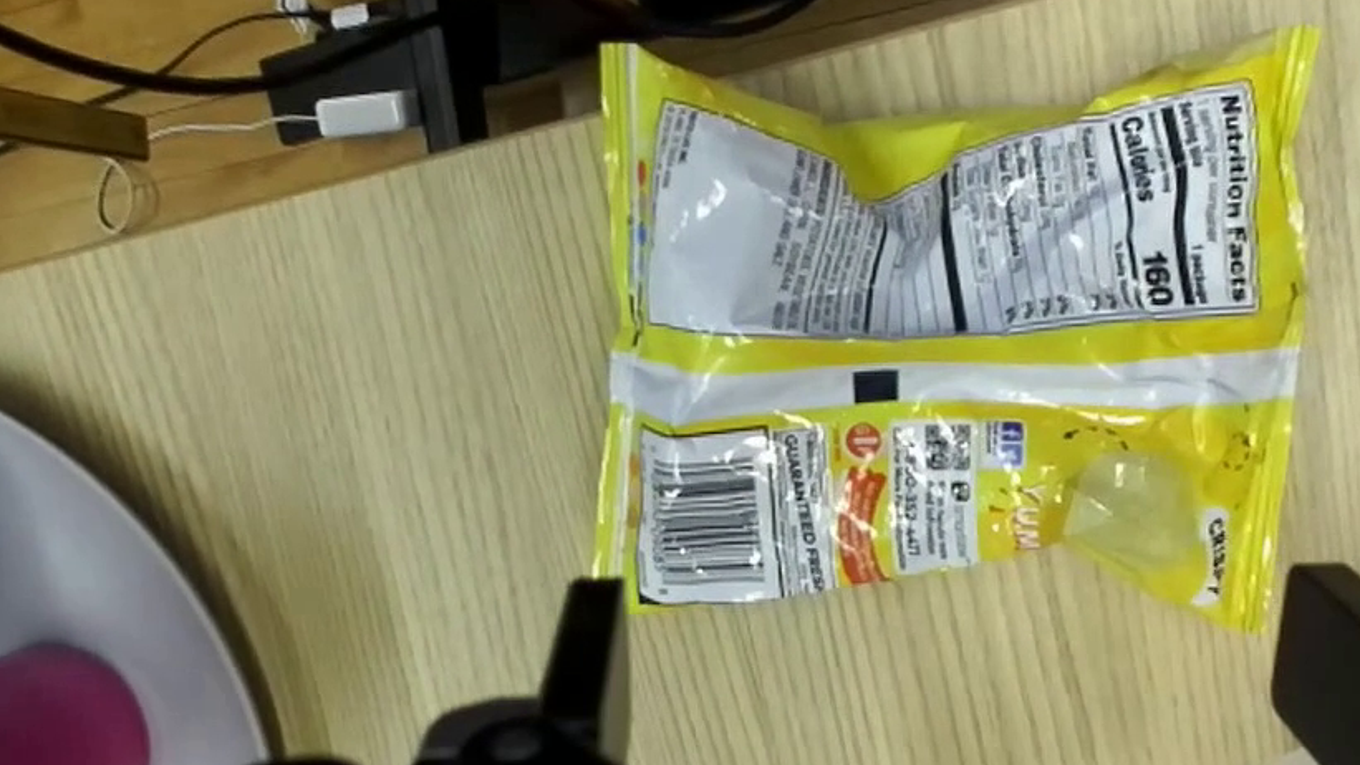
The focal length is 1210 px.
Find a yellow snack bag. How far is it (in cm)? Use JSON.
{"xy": [948, 363], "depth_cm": 26.1}
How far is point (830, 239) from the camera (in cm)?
26.2
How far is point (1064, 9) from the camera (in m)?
0.276
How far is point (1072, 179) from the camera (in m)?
0.258
